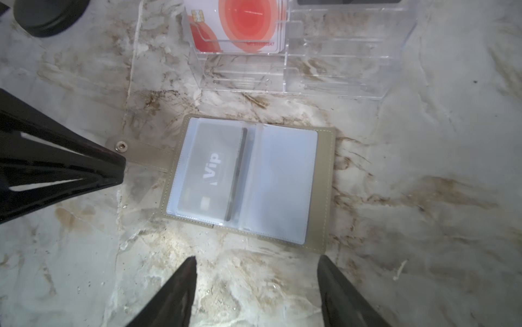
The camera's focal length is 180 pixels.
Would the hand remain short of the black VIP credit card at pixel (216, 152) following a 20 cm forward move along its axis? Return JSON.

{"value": false}

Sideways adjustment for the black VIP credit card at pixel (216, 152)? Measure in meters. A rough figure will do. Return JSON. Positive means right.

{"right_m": -0.04}

